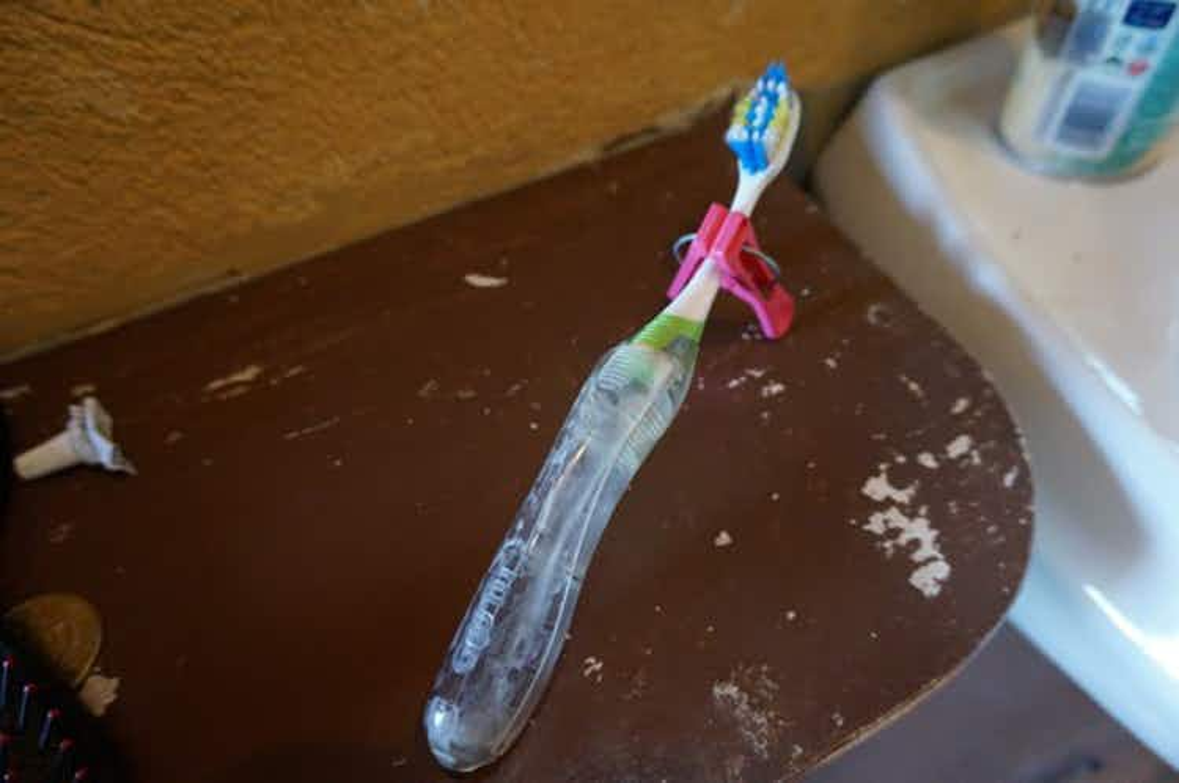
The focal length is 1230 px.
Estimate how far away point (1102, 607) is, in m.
0.336
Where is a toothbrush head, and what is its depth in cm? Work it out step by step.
Pixel: (766, 123)
Endpoints: (753, 173), (780, 63)
Span in pixels = sqrt((780 - 753)^2 + (173 - 63)^2) = 113 px
Real span: about 2.8 cm
Depth = focal length * real span / span in pixels = 1230 * 2.8 / 113 = 30.5 cm
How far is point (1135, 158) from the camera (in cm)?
35.7
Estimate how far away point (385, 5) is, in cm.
29.3
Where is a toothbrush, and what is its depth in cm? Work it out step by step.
Pixel: (587, 486)
Endpoints: (442, 763), (788, 84)
Span in pixels = sqrt((788 - 442)^2 + (763 - 84)^2) = 762 px
Real span: about 16.9 cm
Depth = focal length * real span / span in pixels = 1230 * 16.9 / 762 = 27.3 cm
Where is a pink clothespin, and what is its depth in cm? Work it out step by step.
Pixel: (738, 268)
Endpoints: (700, 224), (789, 326)
Span in pixels = sqrt((789 - 700)^2 + (326 - 224)^2) = 135 px
Real span: about 3.4 cm
Depth = focal length * real span / span in pixels = 1230 * 3.4 / 135 = 31.0 cm
